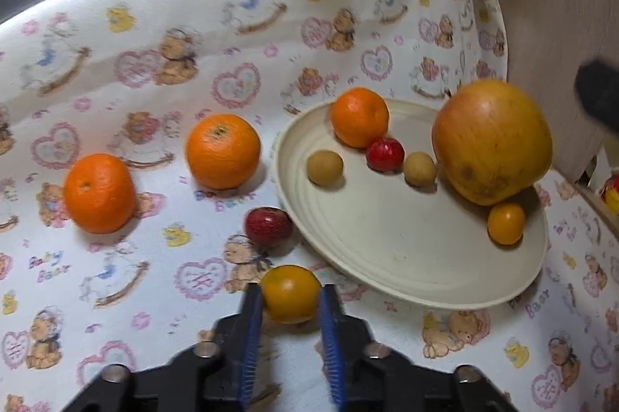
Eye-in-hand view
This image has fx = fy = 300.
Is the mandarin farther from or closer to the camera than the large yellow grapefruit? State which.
farther

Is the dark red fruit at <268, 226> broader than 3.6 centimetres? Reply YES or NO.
NO

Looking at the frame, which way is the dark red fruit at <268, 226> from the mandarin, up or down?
down

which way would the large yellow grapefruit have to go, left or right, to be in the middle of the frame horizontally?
left

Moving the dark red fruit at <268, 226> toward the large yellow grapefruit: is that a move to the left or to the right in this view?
right

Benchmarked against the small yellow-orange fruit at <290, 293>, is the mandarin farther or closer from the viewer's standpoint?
farther

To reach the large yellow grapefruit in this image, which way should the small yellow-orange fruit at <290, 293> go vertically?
up

